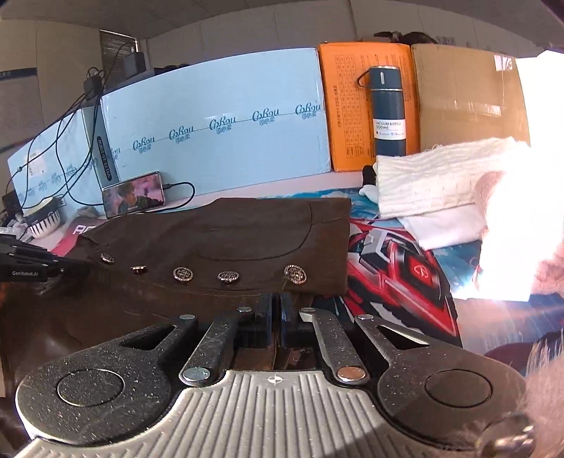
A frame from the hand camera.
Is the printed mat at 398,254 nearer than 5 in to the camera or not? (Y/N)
N
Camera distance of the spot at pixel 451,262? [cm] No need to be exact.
~22 cm
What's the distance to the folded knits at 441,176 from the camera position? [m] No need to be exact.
~0.25 m
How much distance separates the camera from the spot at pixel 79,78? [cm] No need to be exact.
~195 cm
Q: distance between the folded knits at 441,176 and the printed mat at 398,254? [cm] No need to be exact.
~11 cm
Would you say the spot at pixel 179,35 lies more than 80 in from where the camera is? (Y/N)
Y
